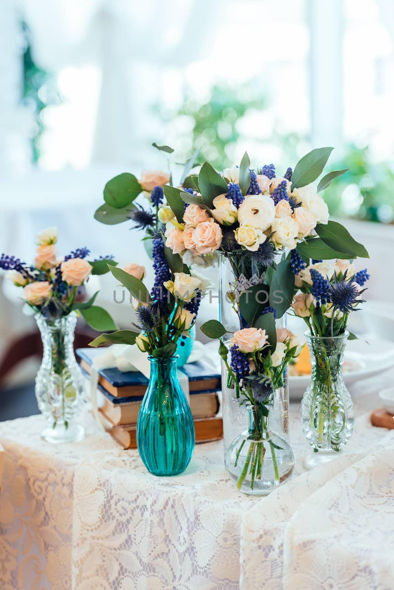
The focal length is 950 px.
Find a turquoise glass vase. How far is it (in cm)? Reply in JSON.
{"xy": [165, 421], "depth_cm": 134.5}
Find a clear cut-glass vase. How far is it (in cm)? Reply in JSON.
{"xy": [327, 401], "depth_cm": 134.9}
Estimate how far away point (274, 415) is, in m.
1.321
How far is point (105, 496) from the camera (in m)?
1.371
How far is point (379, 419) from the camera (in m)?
1.538
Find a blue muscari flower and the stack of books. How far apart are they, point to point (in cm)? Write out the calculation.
Blue muscari flower: pixel (159, 271), depth ~ 131.9 cm
Stack of books: pixel (134, 392), depth ~ 146.9 cm
Difference in the image plane ~ 18.9 cm
Depth difference = 146.9 - 131.9 = 15.0 cm
Straight-line distance = sqrt(difference in the image plane**2 + depth difference**2) = sqrt(18.9**2 + 15.0**2) = 24.1 cm
